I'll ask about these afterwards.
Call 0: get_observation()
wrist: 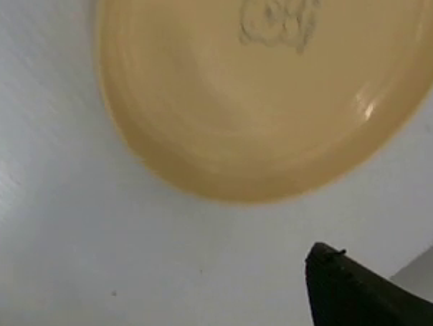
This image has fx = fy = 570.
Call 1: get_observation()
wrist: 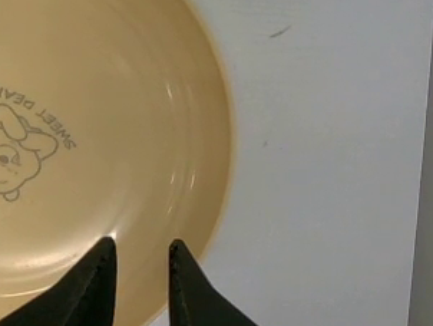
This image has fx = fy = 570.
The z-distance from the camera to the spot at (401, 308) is 0.391 m.
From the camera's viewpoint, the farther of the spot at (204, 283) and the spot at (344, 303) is the spot at (344, 303).
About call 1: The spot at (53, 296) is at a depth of 0.101 m.
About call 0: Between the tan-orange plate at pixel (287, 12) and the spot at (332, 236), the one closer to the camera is the tan-orange plate at pixel (287, 12).
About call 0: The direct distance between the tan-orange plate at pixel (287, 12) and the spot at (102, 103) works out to 0.104 m.
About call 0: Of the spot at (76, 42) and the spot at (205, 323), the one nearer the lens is the spot at (76, 42).
